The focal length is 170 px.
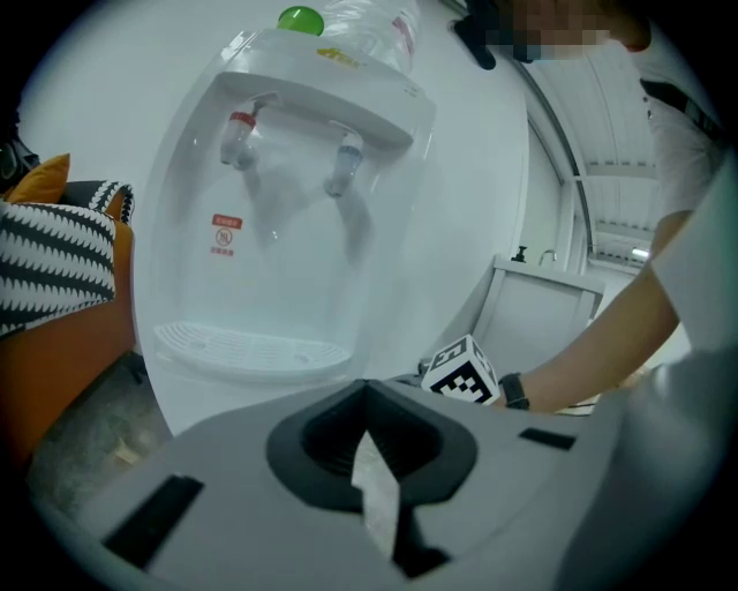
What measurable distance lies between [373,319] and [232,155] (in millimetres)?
248

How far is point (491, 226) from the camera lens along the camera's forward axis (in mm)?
684

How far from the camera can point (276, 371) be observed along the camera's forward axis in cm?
15.5

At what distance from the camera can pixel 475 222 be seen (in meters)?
0.638

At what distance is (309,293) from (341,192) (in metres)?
0.120

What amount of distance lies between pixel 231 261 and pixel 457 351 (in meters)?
0.277

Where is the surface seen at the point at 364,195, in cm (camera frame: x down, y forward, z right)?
(-12.4, 19.7, -0.3)

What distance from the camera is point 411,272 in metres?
0.587

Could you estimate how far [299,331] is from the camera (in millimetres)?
210

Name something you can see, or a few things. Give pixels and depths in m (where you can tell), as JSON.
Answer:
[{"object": "red tap", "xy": [239, 133]}, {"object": "drip tray", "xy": [248, 348], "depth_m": 0.166}, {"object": "black-and-white patterned cushion", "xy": [46, 267]}, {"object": "green cap", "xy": [301, 20]}]

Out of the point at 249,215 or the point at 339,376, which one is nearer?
the point at 249,215

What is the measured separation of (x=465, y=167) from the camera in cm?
55.2

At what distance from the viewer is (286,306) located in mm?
197

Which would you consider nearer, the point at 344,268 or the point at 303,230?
the point at 303,230

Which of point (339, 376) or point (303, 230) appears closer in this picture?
point (303, 230)

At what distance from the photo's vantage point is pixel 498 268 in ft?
2.380

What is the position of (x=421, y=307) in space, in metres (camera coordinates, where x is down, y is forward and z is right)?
(0.045, 0.645, 0.205)

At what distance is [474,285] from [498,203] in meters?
0.428
